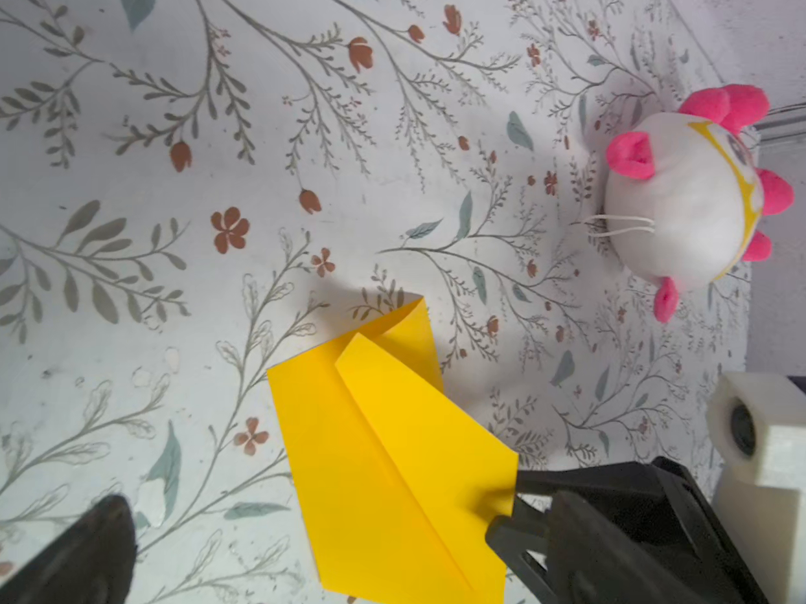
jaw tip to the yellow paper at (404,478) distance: 11.4 centimetres
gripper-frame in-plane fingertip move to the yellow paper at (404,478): 2.9 centimetres right; 8.0 centimetres down
